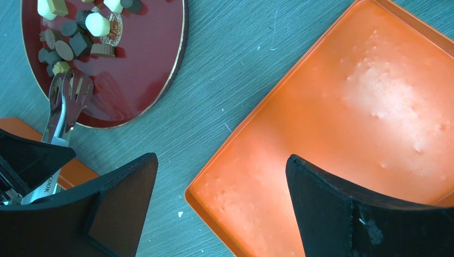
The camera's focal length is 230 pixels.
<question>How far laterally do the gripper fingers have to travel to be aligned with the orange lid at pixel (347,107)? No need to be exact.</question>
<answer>Right: 14 centimeters</answer>
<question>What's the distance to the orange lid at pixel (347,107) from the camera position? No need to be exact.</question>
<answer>25 centimeters</answer>
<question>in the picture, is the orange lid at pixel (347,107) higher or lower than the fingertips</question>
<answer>Higher</answer>
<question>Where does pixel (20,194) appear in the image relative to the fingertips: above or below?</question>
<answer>Below</answer>
